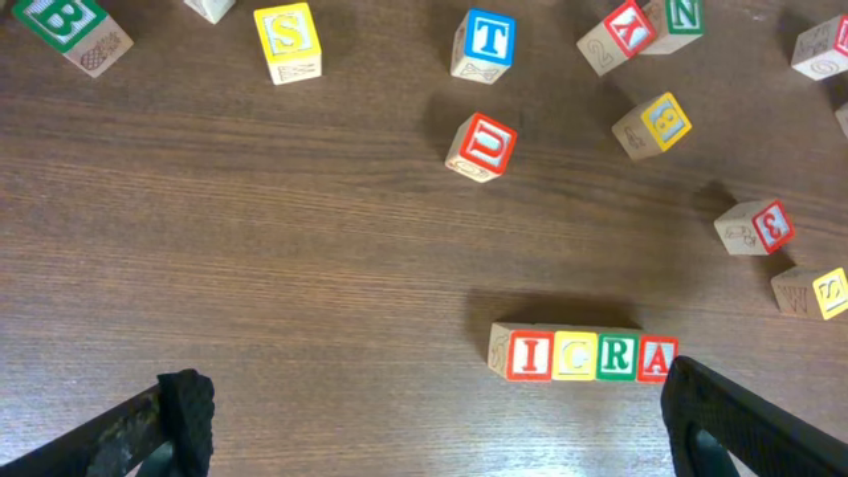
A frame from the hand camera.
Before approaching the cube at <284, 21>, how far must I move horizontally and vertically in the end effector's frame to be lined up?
You'd move 3.0 inches to the left and 3.0 inches up.

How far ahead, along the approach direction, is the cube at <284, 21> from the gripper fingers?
Roughly 7.5 inches ahead of the tips.

